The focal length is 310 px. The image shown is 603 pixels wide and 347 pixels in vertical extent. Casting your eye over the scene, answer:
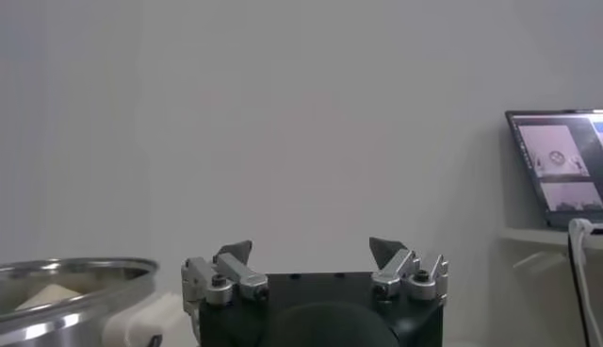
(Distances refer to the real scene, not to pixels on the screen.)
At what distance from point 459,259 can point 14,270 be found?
0.723 metres

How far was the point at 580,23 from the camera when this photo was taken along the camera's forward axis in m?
0.696

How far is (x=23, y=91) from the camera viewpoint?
0.606 meters

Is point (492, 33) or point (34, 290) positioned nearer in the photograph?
point (34, 290)

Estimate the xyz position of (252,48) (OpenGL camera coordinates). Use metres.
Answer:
(-0.104, 0.268, -0.636)

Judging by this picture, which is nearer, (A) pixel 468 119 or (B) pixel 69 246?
(B) pixel 69 246

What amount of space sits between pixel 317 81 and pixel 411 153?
242 mm

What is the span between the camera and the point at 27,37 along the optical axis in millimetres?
617

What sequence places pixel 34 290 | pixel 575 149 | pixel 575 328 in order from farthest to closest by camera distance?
pixel 575 149
pixel 575 328
pixel 34 290

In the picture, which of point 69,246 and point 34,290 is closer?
point 34,290

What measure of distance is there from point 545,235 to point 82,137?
0.862 metres

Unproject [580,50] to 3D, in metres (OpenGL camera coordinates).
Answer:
(0.623, 0.288, -0.691)

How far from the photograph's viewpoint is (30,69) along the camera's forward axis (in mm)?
611

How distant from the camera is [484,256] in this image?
0.631 m

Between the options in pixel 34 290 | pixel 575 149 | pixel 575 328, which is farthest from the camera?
pixel 575 149

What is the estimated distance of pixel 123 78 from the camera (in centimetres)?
61.7

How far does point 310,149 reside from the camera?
0.622 metres

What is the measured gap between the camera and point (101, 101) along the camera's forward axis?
24.04 inches

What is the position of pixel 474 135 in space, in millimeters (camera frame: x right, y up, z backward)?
(362, 92, -653)

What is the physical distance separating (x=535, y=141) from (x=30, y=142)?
1.000 metres

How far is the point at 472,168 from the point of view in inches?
25.42

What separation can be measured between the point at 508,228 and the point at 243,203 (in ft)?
1.781

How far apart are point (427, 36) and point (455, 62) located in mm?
83
